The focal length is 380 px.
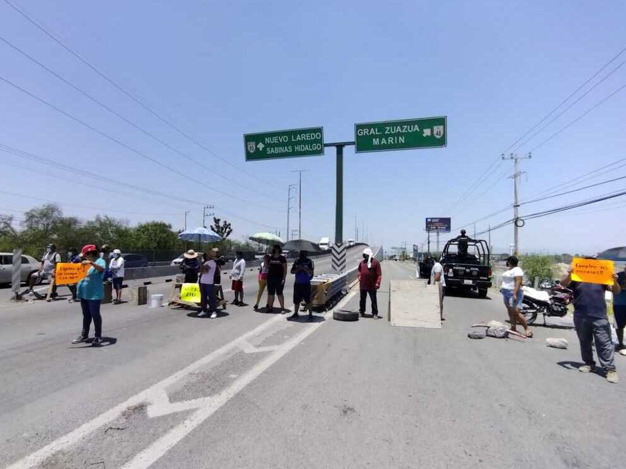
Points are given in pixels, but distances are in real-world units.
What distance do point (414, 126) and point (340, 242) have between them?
6212mm

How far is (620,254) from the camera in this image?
1096 centimetres

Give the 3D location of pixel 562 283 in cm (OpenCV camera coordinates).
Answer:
(433, 86, 678)

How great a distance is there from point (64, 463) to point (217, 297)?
8.13m

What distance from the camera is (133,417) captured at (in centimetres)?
404

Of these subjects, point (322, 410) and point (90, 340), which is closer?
point (322, 410)

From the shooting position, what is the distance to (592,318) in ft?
20.5

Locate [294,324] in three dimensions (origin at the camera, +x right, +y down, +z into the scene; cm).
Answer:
(-46, 225, 958)

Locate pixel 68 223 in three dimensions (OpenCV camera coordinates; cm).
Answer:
(-3789, -172, 5828)

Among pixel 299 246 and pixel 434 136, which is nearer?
pixel 299 246

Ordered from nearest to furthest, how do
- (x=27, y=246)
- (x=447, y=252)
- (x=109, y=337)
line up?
(x=109, y=337) < (x=447, y=252) < (x=27, y=246)

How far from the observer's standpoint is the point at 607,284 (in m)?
6.33

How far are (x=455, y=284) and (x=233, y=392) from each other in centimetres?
1451

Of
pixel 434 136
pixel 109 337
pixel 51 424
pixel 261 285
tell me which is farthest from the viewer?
pixel 434 136

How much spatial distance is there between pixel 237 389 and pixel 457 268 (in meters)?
14.5

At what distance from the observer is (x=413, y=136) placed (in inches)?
644

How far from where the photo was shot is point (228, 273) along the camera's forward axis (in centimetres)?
2753

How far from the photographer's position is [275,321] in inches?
385

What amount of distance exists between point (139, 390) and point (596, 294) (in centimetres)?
701

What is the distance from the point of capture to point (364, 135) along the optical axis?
55.5ft

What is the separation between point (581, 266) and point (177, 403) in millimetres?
6638

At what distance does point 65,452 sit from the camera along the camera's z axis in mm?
3310

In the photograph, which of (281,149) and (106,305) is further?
(281,149)
